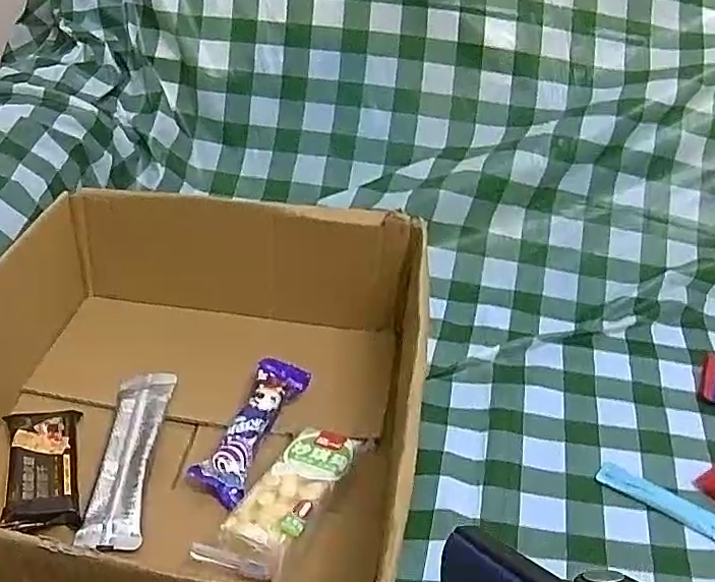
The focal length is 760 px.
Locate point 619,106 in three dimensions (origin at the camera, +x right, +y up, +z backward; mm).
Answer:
(265, 182, -710)

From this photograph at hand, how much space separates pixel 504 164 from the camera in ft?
2.325

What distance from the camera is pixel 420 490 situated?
1.635 ft

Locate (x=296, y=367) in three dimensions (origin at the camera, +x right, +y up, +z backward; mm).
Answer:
(-42, -53, -524)

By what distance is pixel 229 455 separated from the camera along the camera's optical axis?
0.450 metres

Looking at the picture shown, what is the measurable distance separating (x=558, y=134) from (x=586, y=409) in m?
0.273

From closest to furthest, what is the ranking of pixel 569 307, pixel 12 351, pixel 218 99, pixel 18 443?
pixel 18 443 < pixel 12 351 < pixel 569 307 < pixel 218 99

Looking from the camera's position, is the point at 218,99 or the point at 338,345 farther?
the point at 218,99

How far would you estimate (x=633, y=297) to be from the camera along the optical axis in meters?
0.676

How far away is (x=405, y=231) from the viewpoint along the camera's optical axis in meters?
0.553

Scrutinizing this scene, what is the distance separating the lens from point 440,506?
488 millimetres

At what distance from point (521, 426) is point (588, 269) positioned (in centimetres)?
21.5

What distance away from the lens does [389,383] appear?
547 millimetres

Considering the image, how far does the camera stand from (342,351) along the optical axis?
1.901ft

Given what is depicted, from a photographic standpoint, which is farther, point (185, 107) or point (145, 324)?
point (185, 107)

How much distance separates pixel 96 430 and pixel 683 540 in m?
0.408

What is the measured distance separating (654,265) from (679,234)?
48 millimetres

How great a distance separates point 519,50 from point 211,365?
46.1 centimetres

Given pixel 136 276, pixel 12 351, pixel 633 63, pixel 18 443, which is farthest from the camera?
pixel 633 63

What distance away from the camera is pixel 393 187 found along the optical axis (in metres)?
0.736

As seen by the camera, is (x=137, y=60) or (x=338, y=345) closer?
(x=338, y=345)

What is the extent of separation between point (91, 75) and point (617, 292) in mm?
576

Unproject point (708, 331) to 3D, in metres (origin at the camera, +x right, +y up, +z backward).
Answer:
(0.335, -0.032, -0.667)
